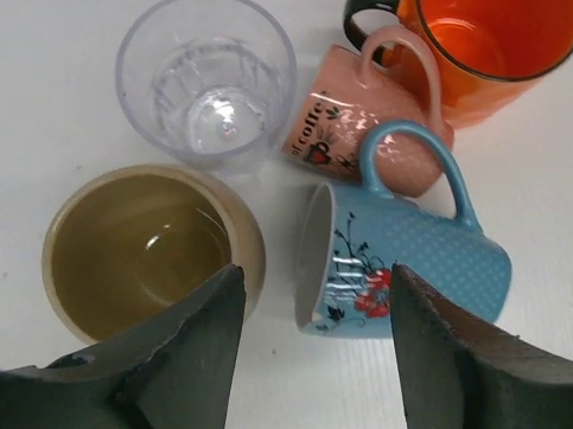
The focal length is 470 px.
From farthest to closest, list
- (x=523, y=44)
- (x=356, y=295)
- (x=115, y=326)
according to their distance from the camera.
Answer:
(x=523, y=44) → (x=115, y=326) → (x=356, y=295)

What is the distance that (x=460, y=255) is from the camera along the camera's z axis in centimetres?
22.5

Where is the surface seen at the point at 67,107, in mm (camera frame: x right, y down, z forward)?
(-141, -69, 308)

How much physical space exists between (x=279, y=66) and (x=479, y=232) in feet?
0.45

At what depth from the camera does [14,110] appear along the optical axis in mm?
307

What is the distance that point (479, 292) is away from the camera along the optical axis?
22.8 cm

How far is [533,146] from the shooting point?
0.995 ft

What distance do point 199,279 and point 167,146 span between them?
4.03 inches

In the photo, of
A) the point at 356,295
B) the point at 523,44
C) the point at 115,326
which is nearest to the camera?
the point at 356,295

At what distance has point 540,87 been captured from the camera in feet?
1.01

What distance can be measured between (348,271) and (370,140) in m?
0.07

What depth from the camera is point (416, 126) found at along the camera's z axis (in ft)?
0.75

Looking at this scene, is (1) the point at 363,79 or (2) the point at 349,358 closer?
(1) the point at 363,79

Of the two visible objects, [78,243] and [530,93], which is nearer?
[78,243]

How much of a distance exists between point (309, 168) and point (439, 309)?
207mm

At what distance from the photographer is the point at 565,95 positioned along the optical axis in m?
0.31

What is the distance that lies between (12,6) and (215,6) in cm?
17.7

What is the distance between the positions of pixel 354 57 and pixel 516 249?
0.539 ft

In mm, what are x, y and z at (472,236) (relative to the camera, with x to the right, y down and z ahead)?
(97, 11, 237)

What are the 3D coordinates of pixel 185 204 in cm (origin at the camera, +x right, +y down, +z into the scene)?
(-5.3, -0.5, 25.2)

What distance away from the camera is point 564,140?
30.4 centimetres

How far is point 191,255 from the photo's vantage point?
11.36 inches
